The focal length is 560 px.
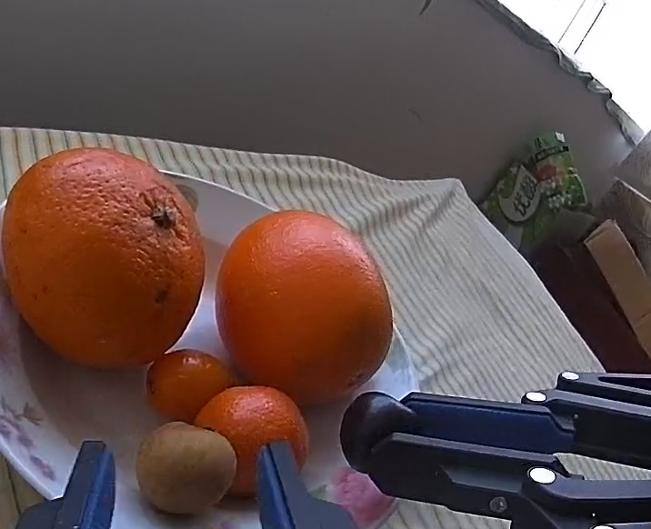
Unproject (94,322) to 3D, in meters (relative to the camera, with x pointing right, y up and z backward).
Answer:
(-0.063, -0.016, -0.143)

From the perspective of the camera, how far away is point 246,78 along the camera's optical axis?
0.52 metres

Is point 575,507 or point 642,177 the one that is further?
point 642,177

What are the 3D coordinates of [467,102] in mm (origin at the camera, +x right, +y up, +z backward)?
(197, 214, -712)

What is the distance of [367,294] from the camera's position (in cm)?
18.9

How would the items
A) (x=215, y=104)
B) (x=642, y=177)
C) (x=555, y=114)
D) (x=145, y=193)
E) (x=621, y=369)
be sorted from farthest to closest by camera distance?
(x=642, y=177)
(x=555, y=114)
(x=621, y=369)
(x=215, y=104)
(x=145, y=193)

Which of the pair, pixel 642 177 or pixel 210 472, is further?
pixel 642 177

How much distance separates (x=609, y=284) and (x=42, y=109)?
2.587ft

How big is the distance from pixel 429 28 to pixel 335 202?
0.34m

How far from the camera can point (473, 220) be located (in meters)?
0.47

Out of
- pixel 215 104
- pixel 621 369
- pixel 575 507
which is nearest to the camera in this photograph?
pixel 575 507

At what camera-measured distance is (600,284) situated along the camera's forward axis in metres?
0.80

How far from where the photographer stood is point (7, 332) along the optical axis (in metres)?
0.15

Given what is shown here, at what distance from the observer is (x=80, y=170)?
0.484 ft

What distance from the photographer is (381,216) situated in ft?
1.25

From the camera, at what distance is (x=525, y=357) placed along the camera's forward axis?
0.36m

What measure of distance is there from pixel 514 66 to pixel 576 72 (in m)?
0.16

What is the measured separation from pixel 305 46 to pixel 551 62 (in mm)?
417

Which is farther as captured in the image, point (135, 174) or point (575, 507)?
point (135, 174)

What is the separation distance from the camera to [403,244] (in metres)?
0.38

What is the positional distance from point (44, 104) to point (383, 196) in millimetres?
295

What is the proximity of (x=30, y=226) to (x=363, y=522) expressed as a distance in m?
0.13

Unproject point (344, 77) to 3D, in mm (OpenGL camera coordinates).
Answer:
(27, 200, -582)
